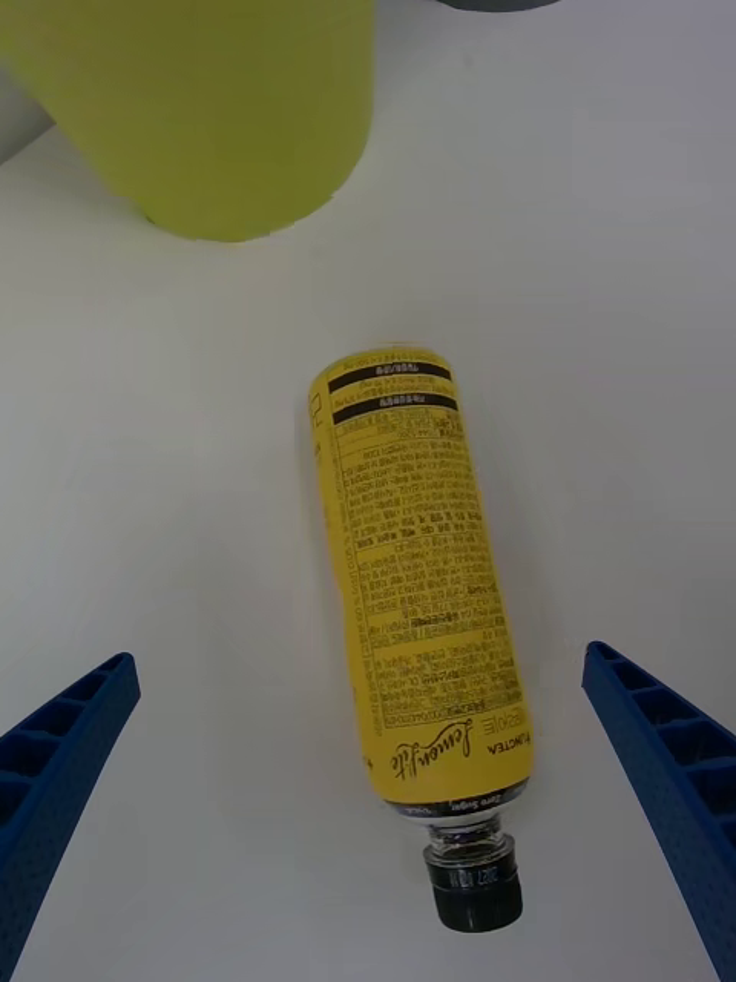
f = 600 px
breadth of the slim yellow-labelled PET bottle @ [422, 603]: 6.0 cm
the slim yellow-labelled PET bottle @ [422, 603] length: 20.5 cm
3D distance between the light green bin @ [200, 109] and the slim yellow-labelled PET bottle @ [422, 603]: 21.5 cm
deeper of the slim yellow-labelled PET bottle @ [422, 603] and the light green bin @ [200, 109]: The light green bin
